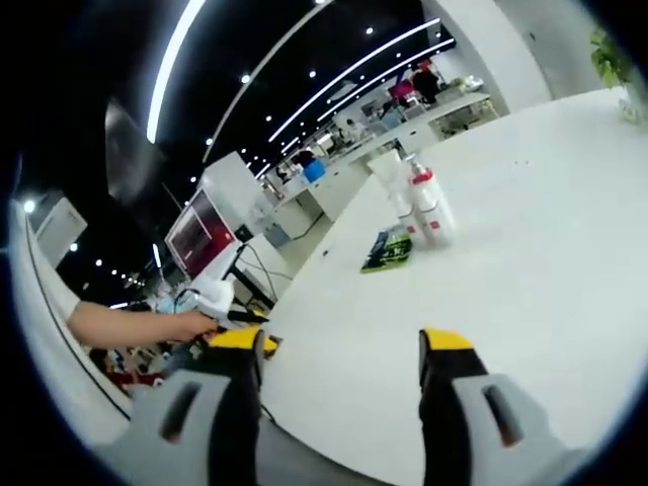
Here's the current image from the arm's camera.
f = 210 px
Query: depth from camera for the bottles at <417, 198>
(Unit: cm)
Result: 33.1 centimetres
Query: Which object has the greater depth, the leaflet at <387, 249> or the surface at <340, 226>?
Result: the surface at <340, 226>
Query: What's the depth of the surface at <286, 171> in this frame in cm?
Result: 501.3 centimetres
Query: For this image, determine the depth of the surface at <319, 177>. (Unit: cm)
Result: 313.7 centimetres
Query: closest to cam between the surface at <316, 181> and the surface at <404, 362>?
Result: the surface at <404, 362>
